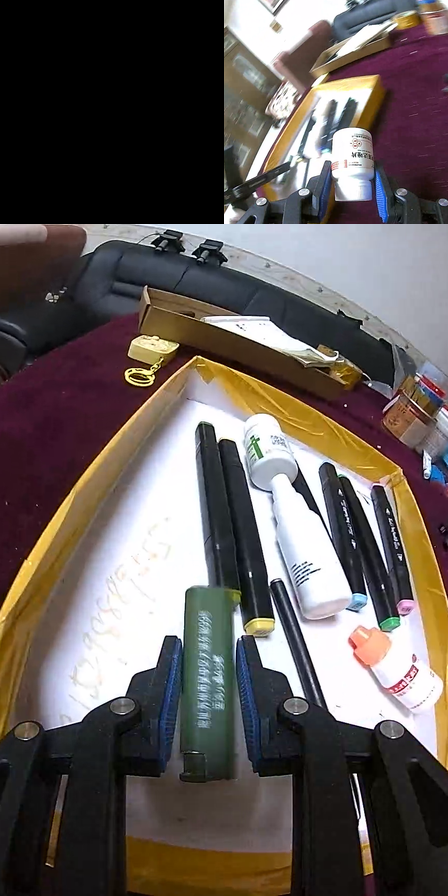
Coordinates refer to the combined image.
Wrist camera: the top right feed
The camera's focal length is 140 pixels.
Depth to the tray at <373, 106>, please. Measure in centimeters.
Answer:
approx. 25.6 cm
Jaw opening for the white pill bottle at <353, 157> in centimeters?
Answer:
approx. 3.2 cm
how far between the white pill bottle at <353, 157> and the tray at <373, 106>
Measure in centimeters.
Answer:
approx. 17.1 cm
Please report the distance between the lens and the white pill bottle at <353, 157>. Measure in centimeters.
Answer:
approx. 10.1 cm
